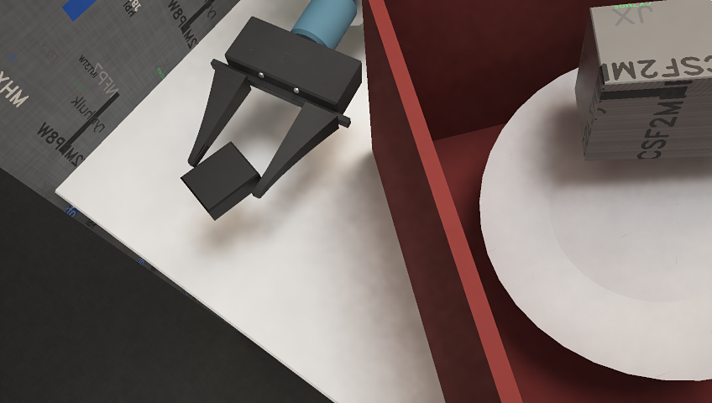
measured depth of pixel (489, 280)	468 mm
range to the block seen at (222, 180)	417 mm
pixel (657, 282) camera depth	376 mm
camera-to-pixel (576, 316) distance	379 mm
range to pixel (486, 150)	519 mm
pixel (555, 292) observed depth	389 mm
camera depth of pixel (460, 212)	495 mm
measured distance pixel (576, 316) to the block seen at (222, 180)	281 mm
